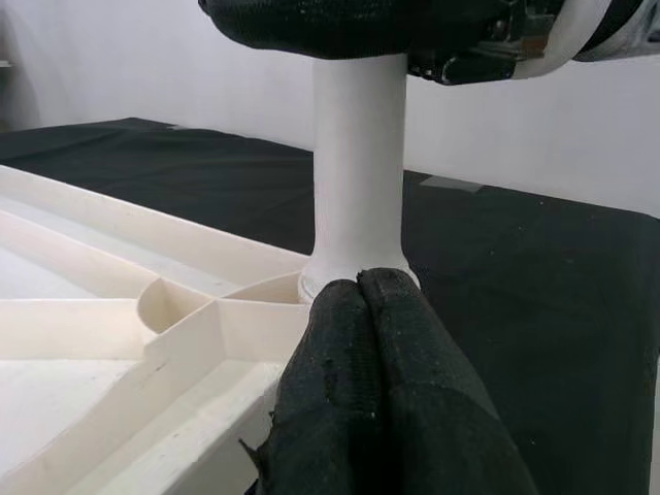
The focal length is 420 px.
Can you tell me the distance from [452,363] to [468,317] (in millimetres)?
248

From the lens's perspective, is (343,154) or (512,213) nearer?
(343,154)

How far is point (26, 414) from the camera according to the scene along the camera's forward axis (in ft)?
0.531

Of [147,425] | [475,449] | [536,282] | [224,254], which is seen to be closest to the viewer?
[475,449]

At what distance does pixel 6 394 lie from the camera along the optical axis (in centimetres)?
17.1

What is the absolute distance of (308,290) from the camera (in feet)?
0.666

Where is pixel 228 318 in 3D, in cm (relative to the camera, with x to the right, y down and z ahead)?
(-4.6, 3.2, 18.3)

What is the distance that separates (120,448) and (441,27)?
17.1cm

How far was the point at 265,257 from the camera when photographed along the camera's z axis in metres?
0.231

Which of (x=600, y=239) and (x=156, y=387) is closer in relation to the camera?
(x=156, y=387)

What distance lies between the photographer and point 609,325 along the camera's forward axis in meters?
0.291

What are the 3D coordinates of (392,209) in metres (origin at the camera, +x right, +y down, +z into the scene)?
(0.026, -0.016, 0.190)

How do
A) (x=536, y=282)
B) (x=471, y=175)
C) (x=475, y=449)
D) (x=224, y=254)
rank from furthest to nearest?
(x=471, y=175), (x=536, y=282), (x=224, y=254), (x=475, y=449)

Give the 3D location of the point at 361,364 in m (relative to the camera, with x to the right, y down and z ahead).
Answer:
(0.004, 0.018, 0.064)

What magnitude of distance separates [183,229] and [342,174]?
0.131 metres

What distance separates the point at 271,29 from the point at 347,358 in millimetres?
82

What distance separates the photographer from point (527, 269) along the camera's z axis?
35.6 cm

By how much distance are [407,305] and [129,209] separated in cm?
26.2

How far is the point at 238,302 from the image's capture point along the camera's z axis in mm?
181

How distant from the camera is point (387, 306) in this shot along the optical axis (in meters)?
0.077

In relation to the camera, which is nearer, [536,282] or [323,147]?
[323,147]

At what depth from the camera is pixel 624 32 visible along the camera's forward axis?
0.151 metres

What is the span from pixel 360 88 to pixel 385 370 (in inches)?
4.78
